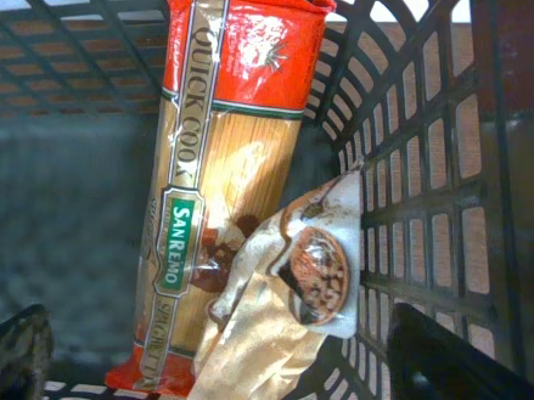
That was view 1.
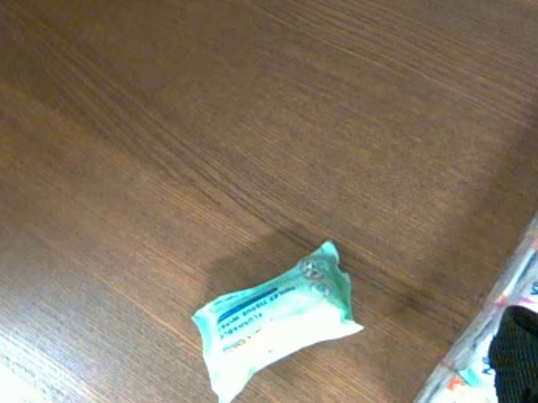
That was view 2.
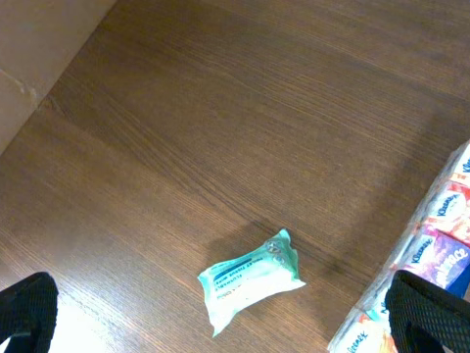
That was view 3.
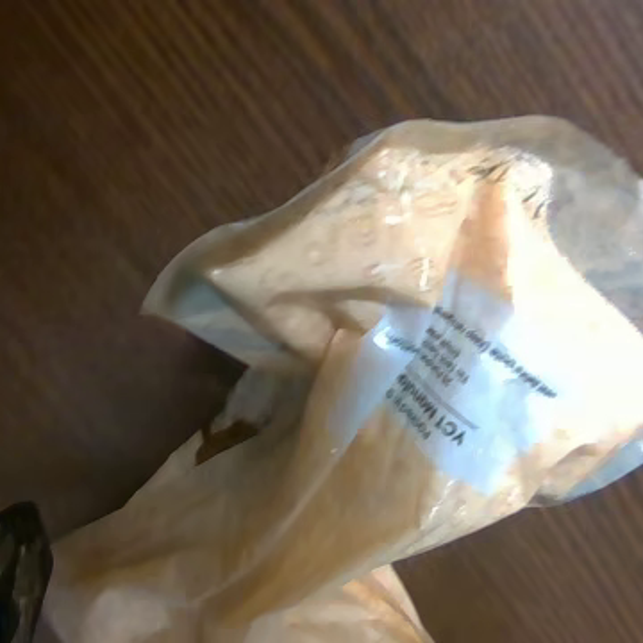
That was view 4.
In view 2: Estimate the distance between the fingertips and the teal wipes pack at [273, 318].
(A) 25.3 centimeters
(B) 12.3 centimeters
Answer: A
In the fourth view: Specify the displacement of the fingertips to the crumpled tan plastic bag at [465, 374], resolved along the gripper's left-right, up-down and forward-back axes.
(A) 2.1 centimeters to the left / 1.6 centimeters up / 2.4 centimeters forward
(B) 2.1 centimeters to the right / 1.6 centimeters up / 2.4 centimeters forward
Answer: B
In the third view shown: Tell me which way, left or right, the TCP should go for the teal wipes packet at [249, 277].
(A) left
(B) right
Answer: B
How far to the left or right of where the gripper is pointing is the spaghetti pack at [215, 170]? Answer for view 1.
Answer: 0.4 centimeters to the left
